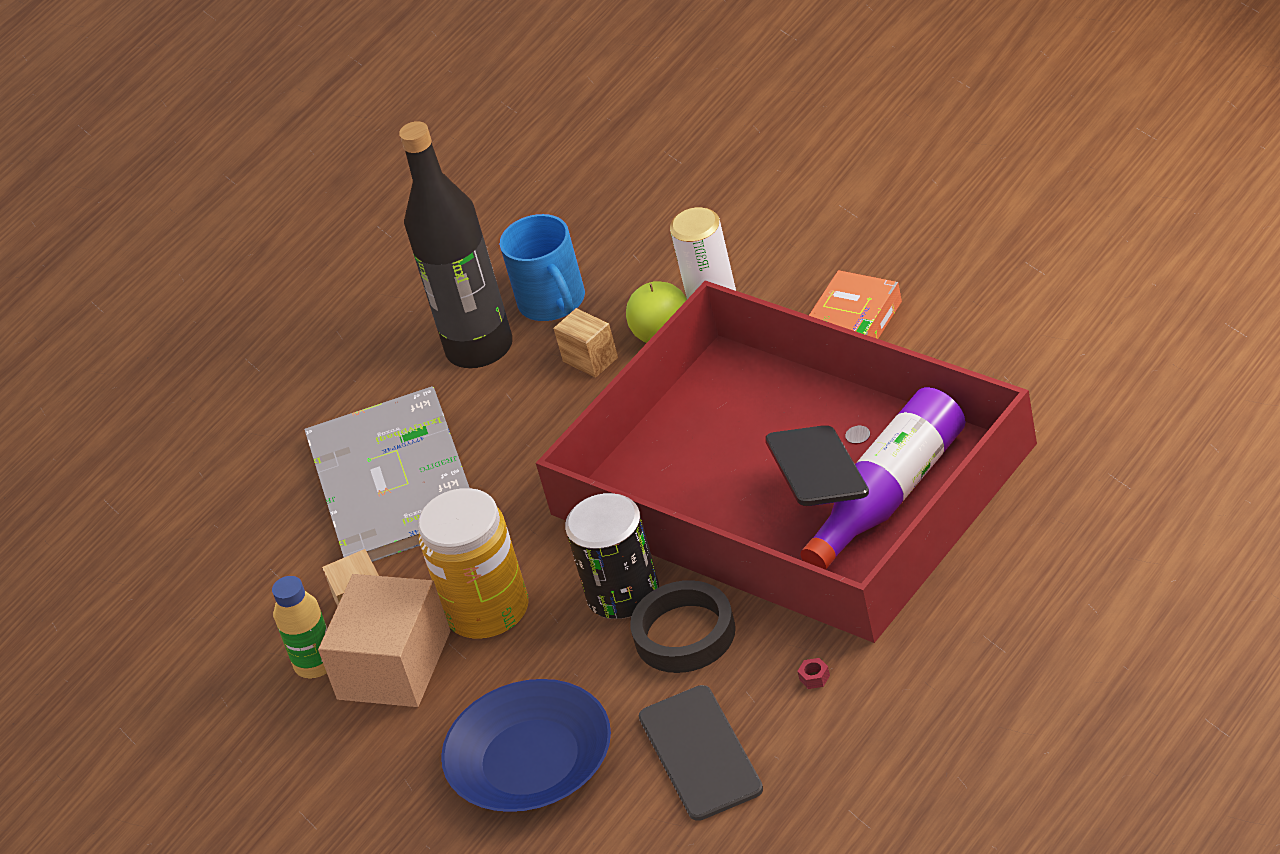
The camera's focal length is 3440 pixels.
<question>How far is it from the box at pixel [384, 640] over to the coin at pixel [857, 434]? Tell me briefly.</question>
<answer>I'd say 0.54 m.</answer>
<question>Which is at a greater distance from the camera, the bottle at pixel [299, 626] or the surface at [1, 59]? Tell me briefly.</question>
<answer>The surface at [1, 59] is further away.</answer>
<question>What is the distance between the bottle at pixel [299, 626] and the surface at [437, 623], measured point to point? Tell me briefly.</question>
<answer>Somewhere around 0.14 m.</answer>
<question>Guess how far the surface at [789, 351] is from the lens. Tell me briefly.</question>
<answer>Close to 3.60 m.</answer>
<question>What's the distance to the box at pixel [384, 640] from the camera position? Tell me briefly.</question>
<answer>Around 3.33 m.</answer>
